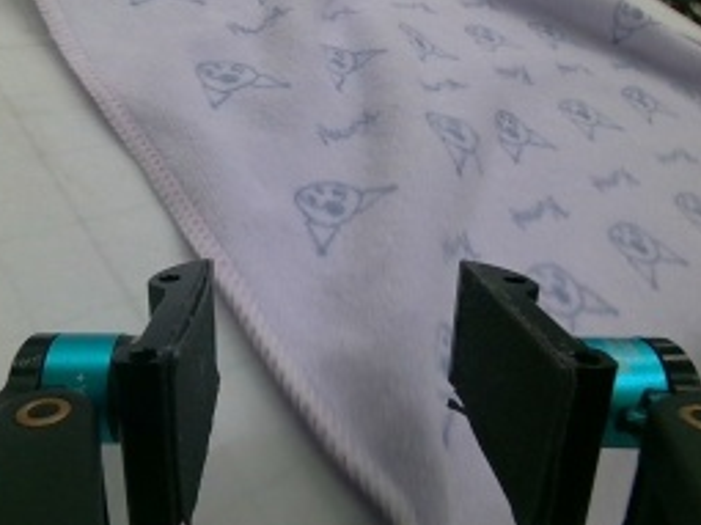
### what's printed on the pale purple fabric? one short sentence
It has small blue line drawings of cartoon animals with squiggly marks between them.

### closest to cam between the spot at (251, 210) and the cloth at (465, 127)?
spot at (251, 210)

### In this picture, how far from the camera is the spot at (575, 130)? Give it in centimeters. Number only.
24.9

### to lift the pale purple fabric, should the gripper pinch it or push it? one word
Pinch

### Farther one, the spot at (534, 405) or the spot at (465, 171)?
spot at (465, 171)

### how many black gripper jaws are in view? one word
Two

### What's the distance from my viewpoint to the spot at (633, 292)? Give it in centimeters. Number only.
19.1

